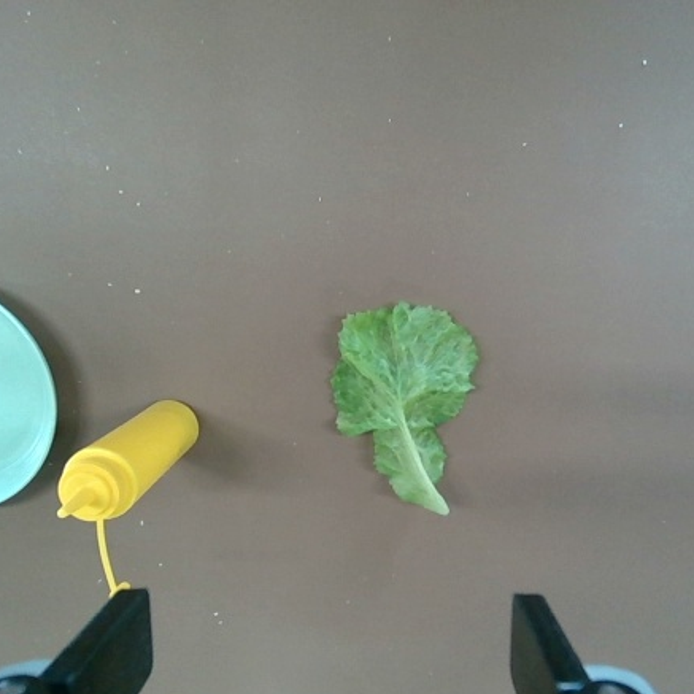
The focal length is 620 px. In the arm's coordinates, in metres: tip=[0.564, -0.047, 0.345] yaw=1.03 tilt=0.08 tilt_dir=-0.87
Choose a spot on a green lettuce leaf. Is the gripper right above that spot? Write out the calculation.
Green lettuce leaf: at (404, 389)
Going straight down, the gripper lands at: (370, 379)
Offset right in the image ~ 0.026 m
Offset up in the image ~ -0.009 m
Image right, in the arm's axes = (cos(yaw), sin(yaw)) = (cos(1.03), sin(1.03)) = (0.515, 0.857)
Image up, in the arm's axes = (-sin(yaw), cos(yaw)) = (-0.857, 0.515)
Move = offset right * image right + offset up * image up = 0.026 * (0.515, 0.857) + (-0.009) * (-0.857, 0.515) = (0.021, 0.018) m
Goal = tip + move = (0.564, -0.047) + (0.021, 0.018) = (0.585, -0.029) m
Length of the move = sqrt(0.021**2 + 0.018**2) = 0.028 m
Lined up (within 0.02 m)? 0.028 >= 0.02, so no
